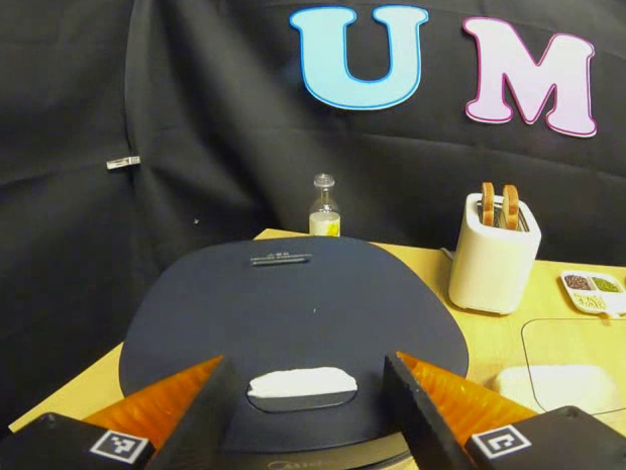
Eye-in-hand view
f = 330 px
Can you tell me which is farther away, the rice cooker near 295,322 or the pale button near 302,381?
rice cooker
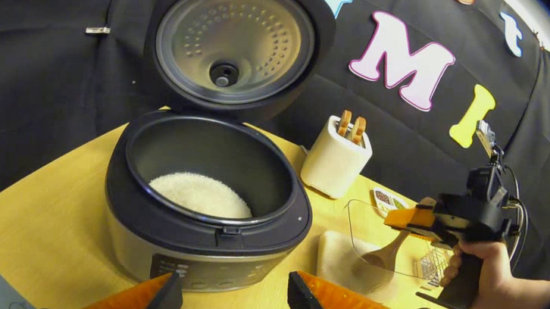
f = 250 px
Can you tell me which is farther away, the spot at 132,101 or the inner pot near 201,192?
spot at 132,101
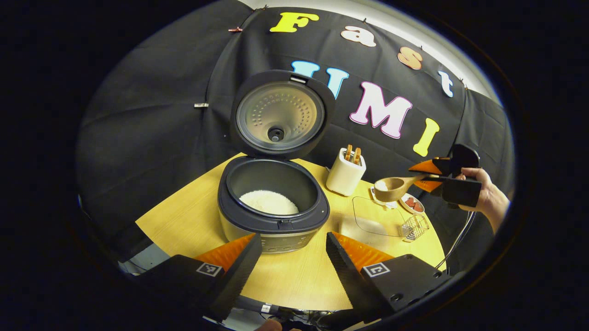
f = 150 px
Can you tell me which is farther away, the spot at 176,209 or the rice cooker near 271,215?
spot at 176,209
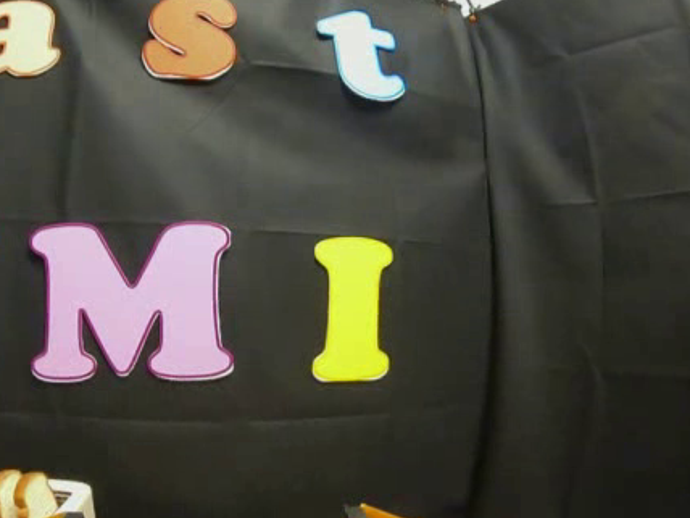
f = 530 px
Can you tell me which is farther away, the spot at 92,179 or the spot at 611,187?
spot at 611,187
